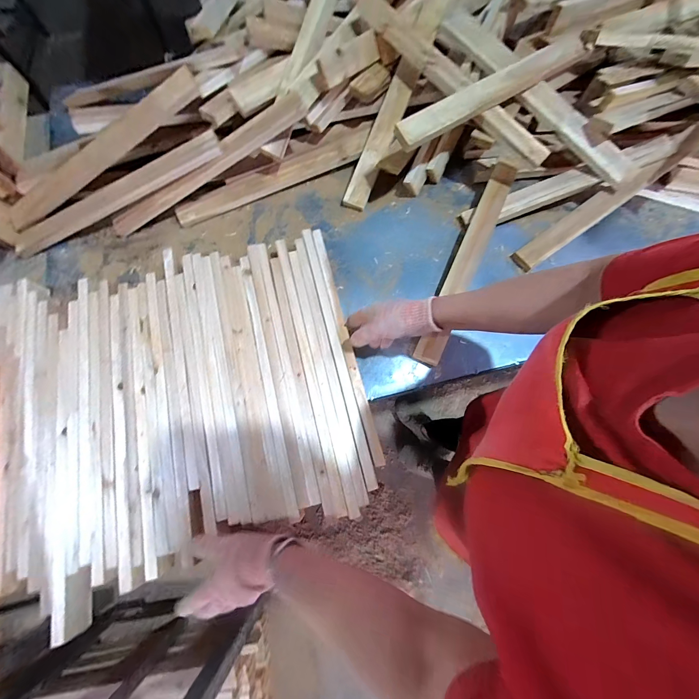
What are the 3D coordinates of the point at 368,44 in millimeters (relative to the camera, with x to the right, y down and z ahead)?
(43, -673, 669)

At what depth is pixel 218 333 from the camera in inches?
22.62

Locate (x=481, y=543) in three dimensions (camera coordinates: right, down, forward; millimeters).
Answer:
(100, 146, 229)

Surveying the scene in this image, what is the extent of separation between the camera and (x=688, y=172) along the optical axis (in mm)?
705

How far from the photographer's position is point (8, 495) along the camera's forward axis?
0.495 meters

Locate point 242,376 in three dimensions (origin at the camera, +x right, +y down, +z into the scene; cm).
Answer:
(-19.4, 4.9, 54.9)

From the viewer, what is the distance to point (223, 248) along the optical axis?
0.694 m

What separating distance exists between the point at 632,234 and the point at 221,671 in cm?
133.9

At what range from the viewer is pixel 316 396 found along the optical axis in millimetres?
535

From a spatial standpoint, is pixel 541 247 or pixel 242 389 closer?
pixel 242 389

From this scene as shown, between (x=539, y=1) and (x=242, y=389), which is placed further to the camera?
(x=539, y=1)

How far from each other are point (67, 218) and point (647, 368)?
99.6 centimetres

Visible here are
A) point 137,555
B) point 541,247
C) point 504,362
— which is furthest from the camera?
point 541,247

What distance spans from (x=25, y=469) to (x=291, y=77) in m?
0.893

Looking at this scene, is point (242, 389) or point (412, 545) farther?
point (412, 545)

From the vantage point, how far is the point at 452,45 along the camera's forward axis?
682 millimetres

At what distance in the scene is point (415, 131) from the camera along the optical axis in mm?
557

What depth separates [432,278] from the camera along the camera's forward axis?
671 millimetres

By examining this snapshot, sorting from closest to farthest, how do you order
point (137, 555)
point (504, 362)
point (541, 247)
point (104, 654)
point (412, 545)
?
point (137, 555), point (504, 362), point (541, 247), point (104, 654), point (412, 545)

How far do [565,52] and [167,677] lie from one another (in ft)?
5.510

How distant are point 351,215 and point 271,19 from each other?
463 mm

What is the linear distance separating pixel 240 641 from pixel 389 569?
1.994ft

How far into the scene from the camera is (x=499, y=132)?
0.613 meters
